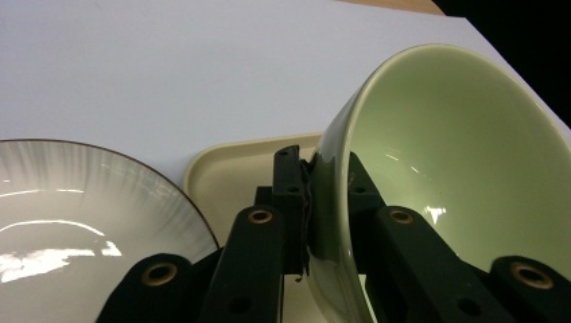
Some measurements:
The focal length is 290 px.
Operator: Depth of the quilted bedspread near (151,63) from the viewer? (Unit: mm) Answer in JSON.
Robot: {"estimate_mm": null}
Operator: Find a green bowl. Give the pixel, then the depth in mm. Answer in JSON.
Robot: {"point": [445, 175], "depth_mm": 180}
Operator: Determine whether the spot at pixel (494,238) is positioned farther from the camera than the spot at pixel (241,233). Answer in JSON.
Robot: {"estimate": true}
Operator: What's the camera depth reading for the spot at pixel (232,221)? (Unit: mm) Answer in JSON.
Robot: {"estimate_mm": 195}
Operator: At which pixel can you see a plate, and how far away, in mm? Answer in JSON.
Robot: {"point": [81, 207], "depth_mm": 164}
